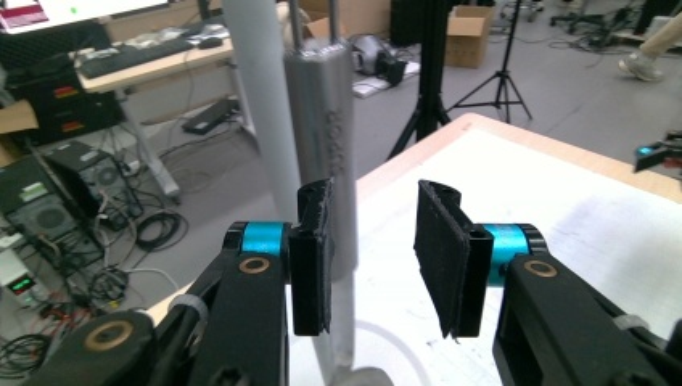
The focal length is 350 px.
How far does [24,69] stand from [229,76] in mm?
1219

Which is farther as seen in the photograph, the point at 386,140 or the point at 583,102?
the point at 583,102

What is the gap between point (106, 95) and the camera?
230.7 cm

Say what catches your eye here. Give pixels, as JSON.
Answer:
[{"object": "handle", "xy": [322, 137]}]

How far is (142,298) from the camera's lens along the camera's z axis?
4.259ft

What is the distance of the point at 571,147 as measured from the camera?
75.3cm

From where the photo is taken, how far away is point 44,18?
4.712ft

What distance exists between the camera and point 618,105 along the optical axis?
2.21 meters

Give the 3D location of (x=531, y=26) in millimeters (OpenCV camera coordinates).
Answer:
(1996, -1747, 3632)

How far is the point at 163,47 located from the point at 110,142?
3.520 ft

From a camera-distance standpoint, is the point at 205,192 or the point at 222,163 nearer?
the point at 205,192

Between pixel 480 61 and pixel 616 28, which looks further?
pixel 616 28

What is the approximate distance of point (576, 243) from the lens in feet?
1.75

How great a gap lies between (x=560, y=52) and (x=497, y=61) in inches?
25.09

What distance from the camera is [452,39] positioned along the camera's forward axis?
273.6cm

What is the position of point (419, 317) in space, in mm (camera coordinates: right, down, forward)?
(102, 163, 456)

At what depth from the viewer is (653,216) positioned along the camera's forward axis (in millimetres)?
565

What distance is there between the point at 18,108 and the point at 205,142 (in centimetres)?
106.1
